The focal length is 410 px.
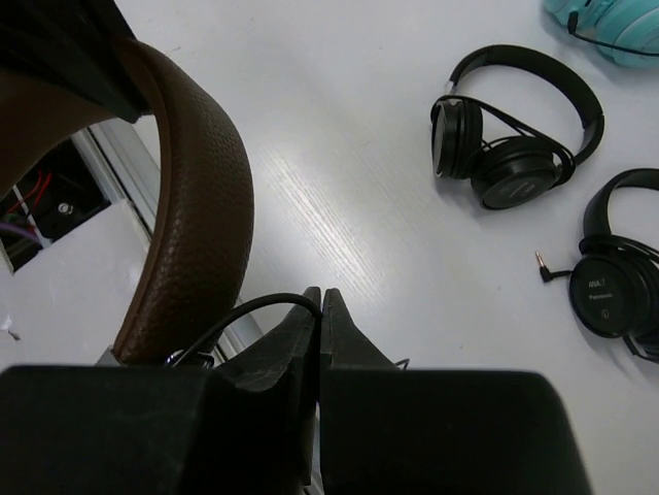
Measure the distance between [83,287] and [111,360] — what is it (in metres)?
0.341

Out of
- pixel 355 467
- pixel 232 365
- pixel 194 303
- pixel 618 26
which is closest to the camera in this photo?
pixel 355 467

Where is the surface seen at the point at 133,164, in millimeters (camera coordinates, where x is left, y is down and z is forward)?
(212, -83, 415)

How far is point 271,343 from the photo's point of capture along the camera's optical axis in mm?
90

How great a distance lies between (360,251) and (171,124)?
27.4 cm

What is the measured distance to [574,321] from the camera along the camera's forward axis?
347 mm

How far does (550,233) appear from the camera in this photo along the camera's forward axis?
0.367 m

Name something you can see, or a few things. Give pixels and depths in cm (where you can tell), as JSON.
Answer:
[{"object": "thin black cable", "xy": [258, 305]}, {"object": "headband", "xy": [197, 206], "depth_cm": 10.3}]

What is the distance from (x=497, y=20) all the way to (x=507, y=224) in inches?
8.91

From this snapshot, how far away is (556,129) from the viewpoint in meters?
0.390

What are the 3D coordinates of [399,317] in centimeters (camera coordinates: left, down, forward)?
(-5.3, 6.4, 35.7)

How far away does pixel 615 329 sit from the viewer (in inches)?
12.07

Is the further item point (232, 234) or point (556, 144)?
point (556, 144)

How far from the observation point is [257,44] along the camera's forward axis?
43.6 centimetres

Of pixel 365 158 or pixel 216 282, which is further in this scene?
pixel 365 158

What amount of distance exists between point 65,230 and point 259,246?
0.193 meters

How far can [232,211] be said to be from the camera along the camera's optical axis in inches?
4.51

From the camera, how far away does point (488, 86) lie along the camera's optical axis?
15.98 inches
